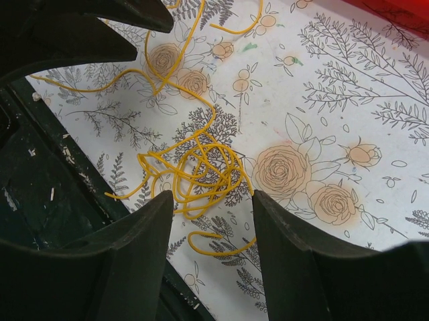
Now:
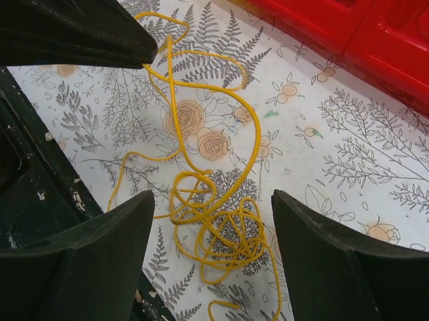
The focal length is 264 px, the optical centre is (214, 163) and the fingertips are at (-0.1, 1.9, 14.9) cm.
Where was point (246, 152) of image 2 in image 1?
[225, 87]
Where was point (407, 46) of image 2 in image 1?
out of view
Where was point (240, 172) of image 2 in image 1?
[220, 108]
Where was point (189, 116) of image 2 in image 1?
[168, 58]
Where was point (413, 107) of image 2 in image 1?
[398, 23]
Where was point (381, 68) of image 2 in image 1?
out of view
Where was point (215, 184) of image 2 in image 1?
[196, 122]
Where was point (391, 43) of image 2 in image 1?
out of view
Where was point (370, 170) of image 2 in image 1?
[351, 93]
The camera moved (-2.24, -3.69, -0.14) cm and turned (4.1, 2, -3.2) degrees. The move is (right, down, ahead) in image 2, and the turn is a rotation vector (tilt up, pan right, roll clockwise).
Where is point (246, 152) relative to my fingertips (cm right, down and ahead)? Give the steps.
Same point in image 1: (225, 87)
Lens distortion: small
With the camera's turn undone = (225, 87) rotated by (-4.1, -2, 3.2) degrees = (219, 108)
Disparity in y = 108 - 152 = -44 px
Pixels from centre = 108 - 163 = -55 px
Depth = (focal length * move down - pixels from centre * move ahead) / disparity = (264 * (-3.69) - (-55) * (-0.14)) / (-44) = (-974.16 - 7.7) / (-44) = -981.86 / (-44) = 22.3 cm
Right of the camera = (x - centre x) * depth / focal length = (246 - 214) * 22.3 / 264 = 2.7 cm
Down from the camera = (y - centre y) * depth / focal length = (152 - 163) * 22.3 / 264 = -0.9 cm
Offset = (right, down, depth) - fingertips = (2.7, -0.9, 22.3) - (-0.1, 1.9, 14.9) = (2.8, -2.8, 7.4) cm
Would the fingertips close on that exact spot? no
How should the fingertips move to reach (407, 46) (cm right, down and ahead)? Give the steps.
Same point in image 1: out of view, so can't triangulate
Depth by eye ≈ 17.0 cm
Right of the camera ≈ 12.6 cm
Down from the camera ≈ -7.7 cm
Offset = (right, down, depth) - fingertips = (12.6, -7.7, 17.0) - (-0.1, 1.9, 14.9) = (12.7, -9.6, 2.1) cm
Would the fingertips close on that exact spot? no
